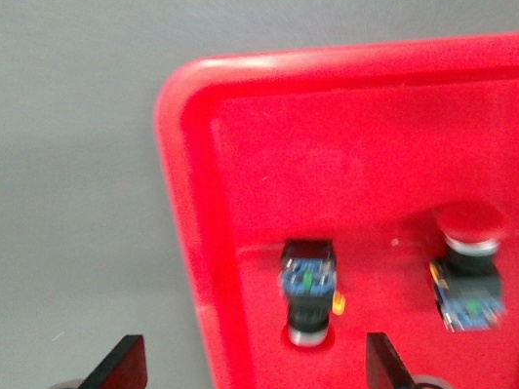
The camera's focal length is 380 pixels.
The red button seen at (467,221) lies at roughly 223 millimetres from the camera.
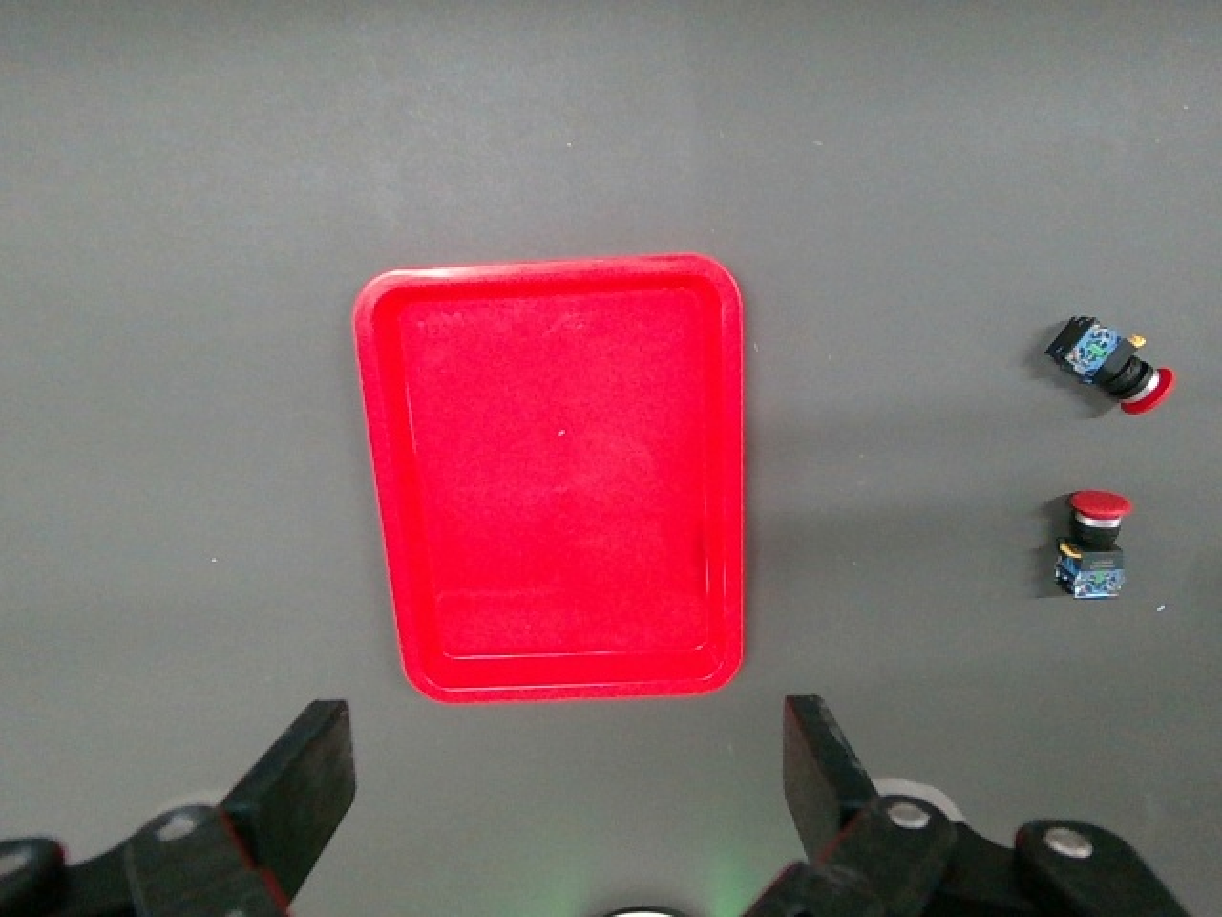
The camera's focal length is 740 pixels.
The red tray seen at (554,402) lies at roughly 542 millimetres from the camera.
